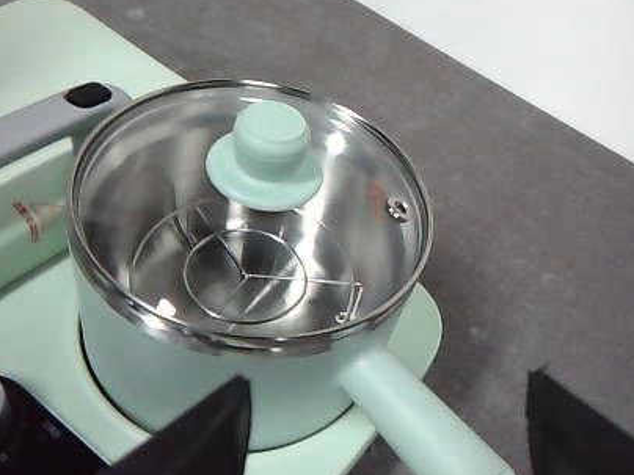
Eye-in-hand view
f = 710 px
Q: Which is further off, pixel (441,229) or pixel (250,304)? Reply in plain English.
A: That's pixel (441,229).
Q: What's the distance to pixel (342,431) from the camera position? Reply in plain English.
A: I'd say 349 mm.
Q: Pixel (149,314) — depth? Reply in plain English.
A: Close to 271 mm.
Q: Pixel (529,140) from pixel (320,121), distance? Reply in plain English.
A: Around 334 mm.
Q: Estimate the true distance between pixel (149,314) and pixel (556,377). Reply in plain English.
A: My estimate is 298 mm.
